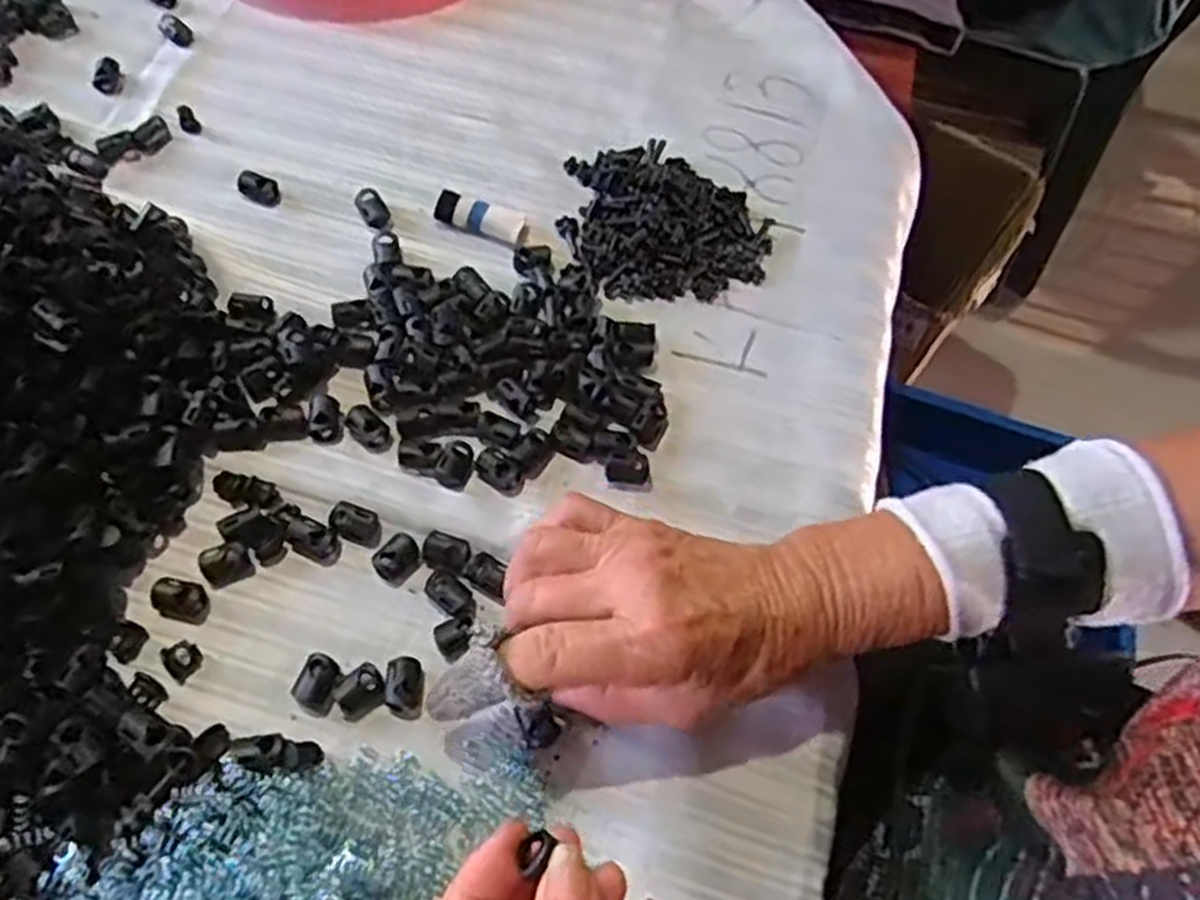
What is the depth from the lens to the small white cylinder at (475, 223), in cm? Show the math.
Opposite edges: (435, 204), (529, 235)
True size across the view ≈ 5.3 cm
Size in the image = sqrt((529 - 435)^2 + (235 - 204)^2) = 99 px
Focal length ≈ 880 px
Distance = focal length * true size / size in the image = 880 * 5.3 / 99 = 47.1 cm
